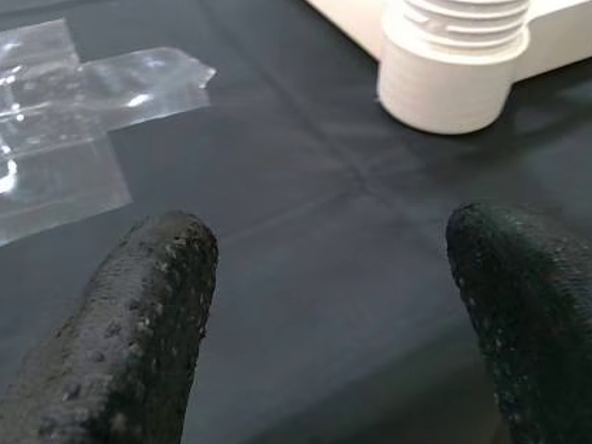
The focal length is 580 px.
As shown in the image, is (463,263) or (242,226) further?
(242,226)

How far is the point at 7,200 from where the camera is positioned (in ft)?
0.651

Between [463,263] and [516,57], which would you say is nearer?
[463,263]

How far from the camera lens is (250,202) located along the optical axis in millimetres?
203

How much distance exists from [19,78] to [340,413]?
7.83 inches

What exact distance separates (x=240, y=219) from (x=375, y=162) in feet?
0.194

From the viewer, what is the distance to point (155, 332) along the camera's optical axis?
6.9cm

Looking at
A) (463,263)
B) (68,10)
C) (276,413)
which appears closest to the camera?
(463,263)

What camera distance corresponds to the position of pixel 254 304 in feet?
0.567

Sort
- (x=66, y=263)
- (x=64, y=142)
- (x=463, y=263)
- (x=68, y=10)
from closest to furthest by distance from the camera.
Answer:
(x=463, y=263)
(x=66, y=263)
(x=64, y=142)
(x=68, y=10)

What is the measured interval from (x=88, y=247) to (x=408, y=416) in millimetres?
111

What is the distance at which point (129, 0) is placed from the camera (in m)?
0.299

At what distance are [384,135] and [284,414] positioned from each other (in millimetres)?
123

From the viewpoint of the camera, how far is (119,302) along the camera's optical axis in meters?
0.069

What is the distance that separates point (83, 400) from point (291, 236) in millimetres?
137

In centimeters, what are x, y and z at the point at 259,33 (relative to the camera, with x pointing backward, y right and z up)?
(-28.2, -1.8, 9.6)

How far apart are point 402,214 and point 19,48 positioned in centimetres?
19.5

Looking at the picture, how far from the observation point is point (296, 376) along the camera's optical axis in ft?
0.517

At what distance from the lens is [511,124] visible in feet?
0.780

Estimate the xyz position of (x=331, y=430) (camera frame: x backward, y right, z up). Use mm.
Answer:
(-152, 9, -54)

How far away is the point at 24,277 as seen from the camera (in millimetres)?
177

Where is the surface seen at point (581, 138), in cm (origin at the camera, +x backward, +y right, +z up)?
(-23.3, 11.8, 3.5)

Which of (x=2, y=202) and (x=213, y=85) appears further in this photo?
(x=213, y=85)
